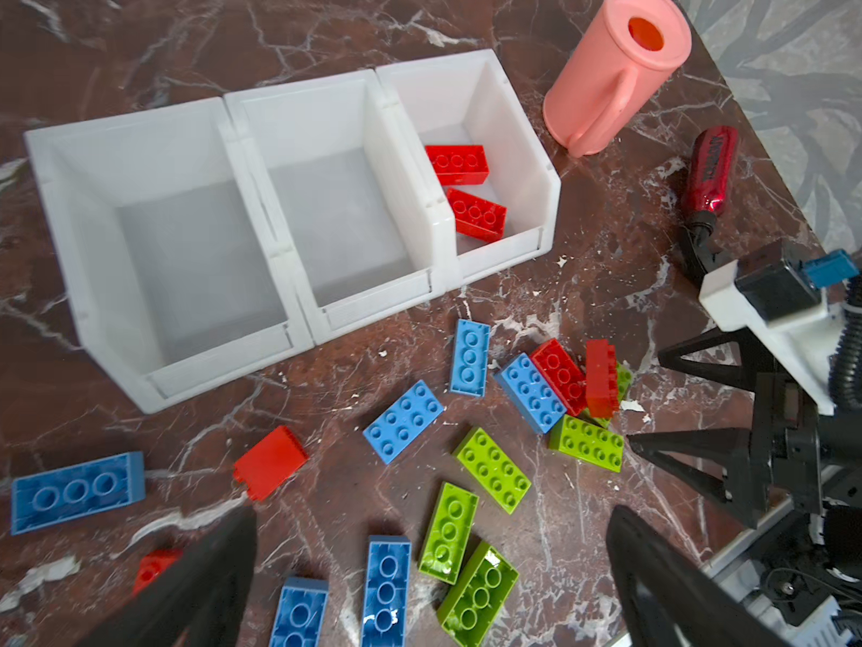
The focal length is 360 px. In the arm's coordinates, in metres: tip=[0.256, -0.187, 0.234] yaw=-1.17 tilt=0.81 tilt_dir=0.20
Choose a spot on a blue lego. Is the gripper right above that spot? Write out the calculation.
Blue lego: at (97, 486)
Where the gripper would land: (370, 477)
Offset right in the image ≈ -0.184 m
Offset up in the image ≈ -0.001 m
Image right, in the arm's axes = (cos(yaw), sin(yaw)) = (cos(-1.17), sin(-1.17)) = (0.390, -0.921)
Image up, in the arm's axes = (-sin(yaw), cos(yaw)) = (0.921, 0.390)
Move = offset right × image right + offset up × image up = -0.184 × (0.390, -0.921) + (-0.001) × (0.921, 0.390) = (-0.073, 0.169) m
Target = tip + move = (0.256, -0.187) + (-0.073, 0.169) = (0.183, -0.018) m
Distance to move = √((-0.073)² + 0.169²) = 0.184 m
Lined up (within 0.02 m)? 0.184 ≥ 0.02, so no
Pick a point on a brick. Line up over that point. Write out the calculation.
Brick: at (456, 502)
Where the gripper would land: (370, 477)
Offset right in the image ≈ 0.072 m
Offset up in the image ≈ -0.020 m
Image right, in the arm's axes = (cos(yaw), sin(yaw)) = (cos(-1.17), sin(-1.17)) = (0.390, -0.921)
Image up, in the arm's axes = (-sin(yaw), cos(yaw)) = (0.921, 0.390)
Move = offset right × image right + offset up × image up = 0.072 × (0.390, -0.921) + (-0.020) × (0.921, 0.390) = (0.010, -0.074) m
Target = tip + move = (0.256, -0.187) + (0.010, -0.074) = (0.266, -0.261) m
Distance to move = √(0.010² + (-0.074)²) = 0.075 m
Lined up before moving (within 0.02 m)? 0.075 ≥ 0.02, so no
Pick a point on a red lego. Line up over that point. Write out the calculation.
Red lego: at (564, 376)
Where the gripper would land: (370, 477)
Offset right in the image ≈ 0.177 m
Offset up in the image ≈ 0.081 m
Image right, in the arm's axes = (cos(yaw), sin(yaw)) = (cos(-1.17), sin(-1.17)) = (0.390, -0.921)
Image up, in the arm's axes = (-sin(yaw), cos(yaw)) = (0.921, 0.390)
Move = offset right × image right + offset up × image up = 0.177 × (0.390, -0.921) + 0.081 × (0.921, 0.390) = (0.144, -0.131) m
Target = tip + move = (0.256, -0.187) + (0.144, -0.131) = (0.400, -0.318) m
Distance to move = √(0.144² + (-0.131)²) = 0.195 m
Lined up before moving (within 0.02 m)? 0.195 ≥ 0.02, so no
